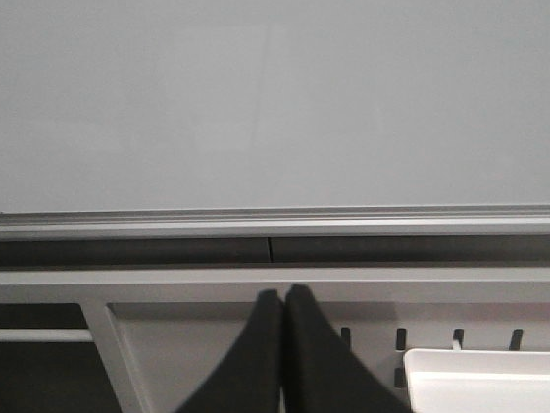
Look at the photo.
<question>Could you figure out which of point (72, 148) and the white tray located at (505, 388) is farther away?</question>
<answer>I'd go with the white tray located at (505, 388).</answer>
<question>Camera-to-slotted white panel located at (420, 340) range? Measure in cm.</question>
<answer>37.0 cm, roughly.</answer>
<question>Straight-line distance, point (72, 148) to the white tray located at (505, 388)? Measure in cm.</question>
<answer>It comes to 34.1 cm.</answer>
<question>Would you say point (28, 260) lies more than 70 cm from where the camera is?</question>
<answer>no</answer>
<question>How far away does point (303, 282) sit from the point where this was shot? Measure in cm.</question>
<answer>Roughly 33.0 cm from the viewpoint.</answer>
<question>dist the slotted white panel located at (420, 340) to point (541, 105)? Measure in cm.</question>
<answer>Roughly 19.6 cm.</answer>
<question>Measure the straight-line distance from point (43, 40) to point (303, 282). Measure in cm.</question>
<answer>Around 21.3 cm.</answer>
<question>Checking: how far is point (75, 119) from my camera right now? Measure in cm.</question>
<answer>28.5 cm.</answer>
